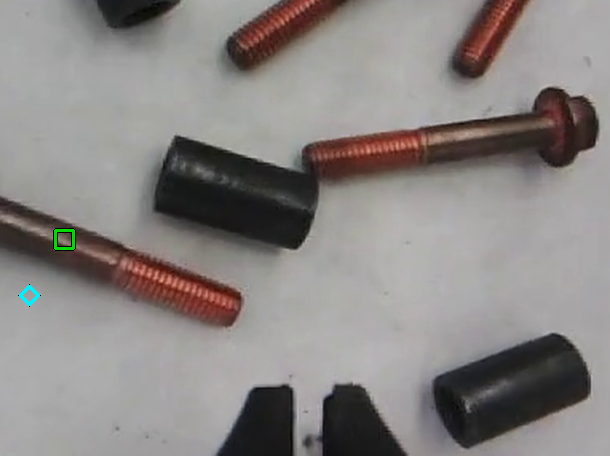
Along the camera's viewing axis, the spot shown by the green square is 6.5 inches out.
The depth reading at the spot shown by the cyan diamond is 6.7 inches.
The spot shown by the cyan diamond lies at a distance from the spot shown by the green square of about 0.6 inches.
